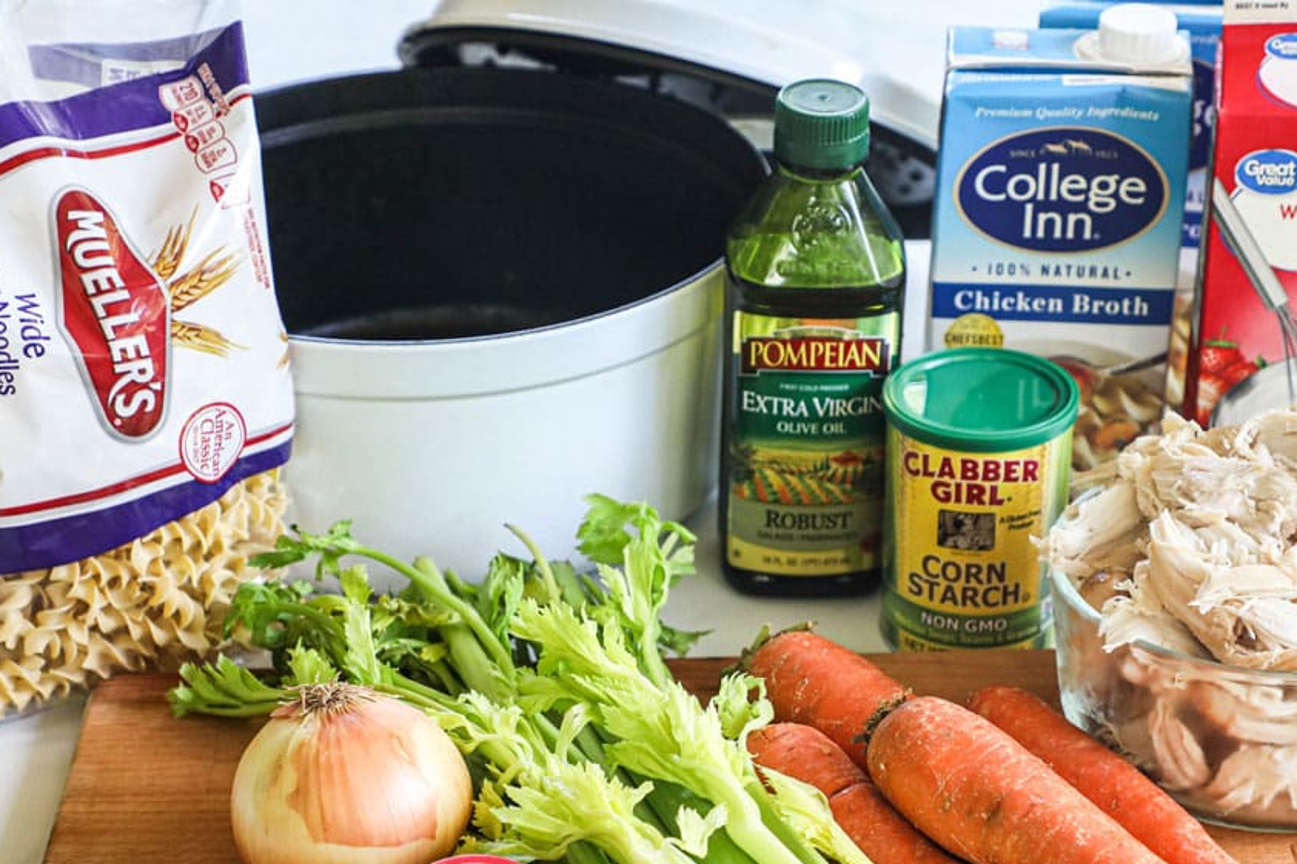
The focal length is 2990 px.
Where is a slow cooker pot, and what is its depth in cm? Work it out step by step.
Location: (495, 302)
Edges: (479, 572), (506, 73)
Size in pixels = sqrt((506 - 479)**2 + (572 - 73)**2) = 500 px
Physical size ~ 22.1 cm
Depth = focal length * physical size / size in pixels = 2990 * 22.1 / 500 = 132.2 cm
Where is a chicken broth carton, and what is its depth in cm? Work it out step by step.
Location: (1068, 207)
Edges: (1060, 30), (1079, 465)
Size in pixels = sqrt((1079 - 1060)**2 + (465 - 30)**2) = 435 px
Physical size ~ 17.9 cm
Depth = focal length * physical size / size in pixels = 2990 * 17.9 / 435 = 123.0 cm
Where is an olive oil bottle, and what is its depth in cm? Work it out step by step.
Location: (809, 358)
Edges: (794, 593), (824, 83)
Size in pixels = sqrt((824 - 794)**2 + (593 - 83)**2) = 511 px
Physical size ~ 20.5 cm
Depth = focal length * physical size / size in pixels = 2990 * 20.5 / 511 = 120.0 cm
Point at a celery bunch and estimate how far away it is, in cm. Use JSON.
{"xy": [644, 807], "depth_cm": 108.3}
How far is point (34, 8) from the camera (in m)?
1.115
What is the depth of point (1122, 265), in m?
1.228
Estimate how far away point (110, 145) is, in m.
1.113
